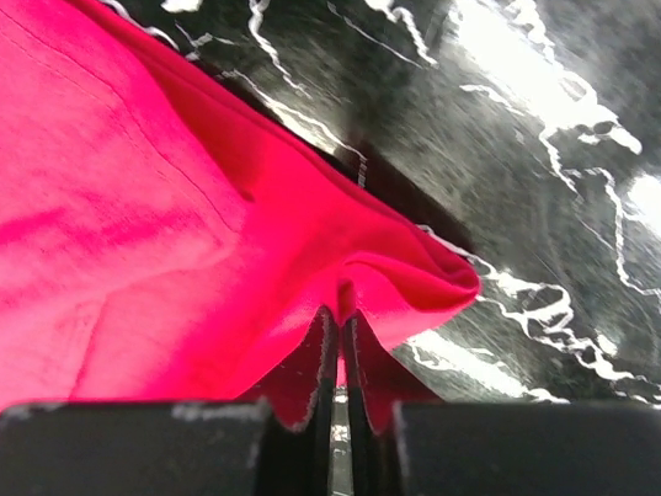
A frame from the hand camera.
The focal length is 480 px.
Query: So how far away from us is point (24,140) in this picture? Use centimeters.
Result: Approximately 15.1 cm.
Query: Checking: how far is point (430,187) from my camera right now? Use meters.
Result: Approximately 0.162 m.
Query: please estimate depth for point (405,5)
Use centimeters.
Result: Approximately 12.5 cm.
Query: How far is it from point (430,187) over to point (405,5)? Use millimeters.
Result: Approximately 58 mm.
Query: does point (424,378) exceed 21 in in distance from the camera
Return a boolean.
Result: False
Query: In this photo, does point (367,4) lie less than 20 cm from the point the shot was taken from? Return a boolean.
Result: True
